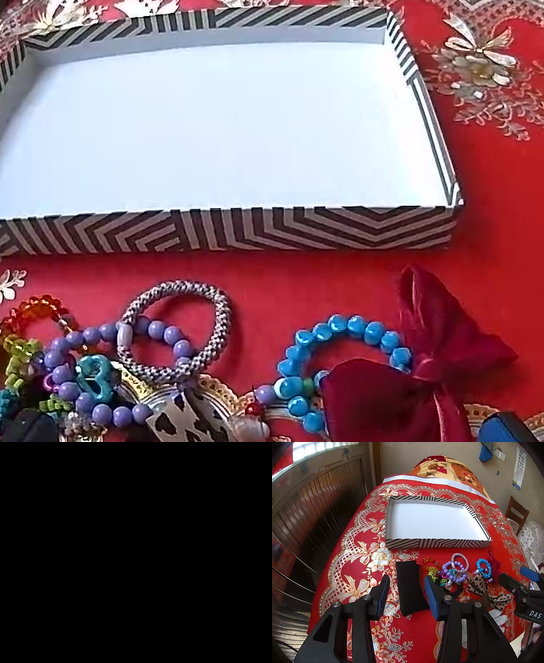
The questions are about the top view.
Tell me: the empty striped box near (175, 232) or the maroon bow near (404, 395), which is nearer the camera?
It looks like the maroon bow is nearer.
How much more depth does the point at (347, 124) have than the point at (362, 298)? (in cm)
The point at (347, 124) sits 8.6 cm further back.
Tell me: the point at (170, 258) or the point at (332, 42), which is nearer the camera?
Looks like the point at (170, 258).
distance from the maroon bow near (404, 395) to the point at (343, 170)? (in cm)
Roughly 15.7 cm.
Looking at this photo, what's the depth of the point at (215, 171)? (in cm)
Roughly 31.1 cm.
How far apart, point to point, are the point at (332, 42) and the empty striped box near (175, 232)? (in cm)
Straight line: 24.2 cm.
